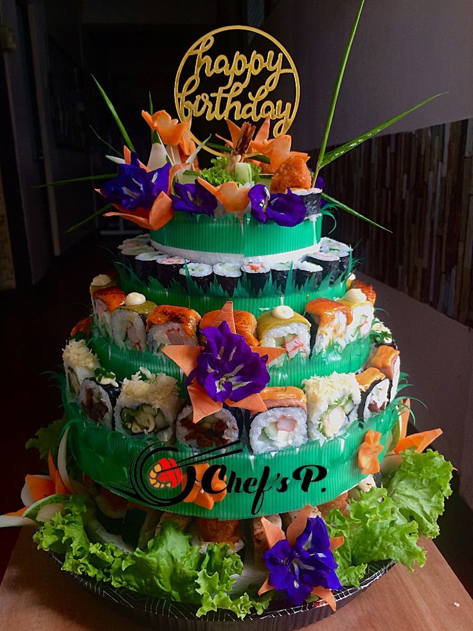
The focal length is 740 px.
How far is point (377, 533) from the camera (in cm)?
63.4
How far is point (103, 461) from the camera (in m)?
0.64
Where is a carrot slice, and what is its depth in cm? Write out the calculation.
Location: (418, 440)
Endpoints: (394, 449), (442, 432)
Apparent span = sqrt((442 - 394)^2 + (449 - 432)^2) = 51 px
Real span: about 5.1 cm
Depth = focal length * real span / apparent span = 740 * 5.1 / 51 = 74.0 cm
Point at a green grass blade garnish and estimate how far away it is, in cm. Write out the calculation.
Location: (371, 133)
Endpoints: (321, 163), (445, 92)
Apparent span = sqrt((445 - 321)^2 + (163 - 92)^2) = 143 px
Real span: about 12.9 cm
Depth = focal length * real span / apparent span = 740 * 12.9 / 143 = 66.8 cm
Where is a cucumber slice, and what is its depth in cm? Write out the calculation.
Location: (46, 507)
Endpoints: (24, 516), (68, 496)
Apparent span = sqrt((68 - 24)^2 + (516 - 496)^2) = 48 px
Real span: about 4.4 cm
Depth = focal length * real span / apparent span = 740 * 4.4 / 48 = 67.8 cm
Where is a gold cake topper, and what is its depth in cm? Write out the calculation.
Location: (236, 83)
Endpoints: (175, 80), (299, 89)
Apparent span = sqrt((299 - 175)^2 + (89 - 80)^2) = 124 px
Real span: about 11.7 cm
Depth = focal length * real span / apparent span = 740 * 11.7 / 124 = 69.8 cm
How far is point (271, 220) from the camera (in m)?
0.62
